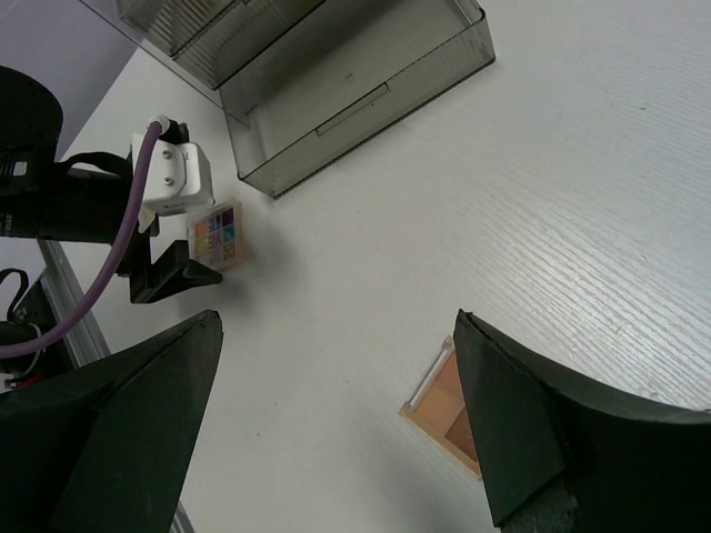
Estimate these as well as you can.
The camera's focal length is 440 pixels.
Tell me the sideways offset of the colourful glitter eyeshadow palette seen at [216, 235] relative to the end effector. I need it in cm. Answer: 14.3 to the left
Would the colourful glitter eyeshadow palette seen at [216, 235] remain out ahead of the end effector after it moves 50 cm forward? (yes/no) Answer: No
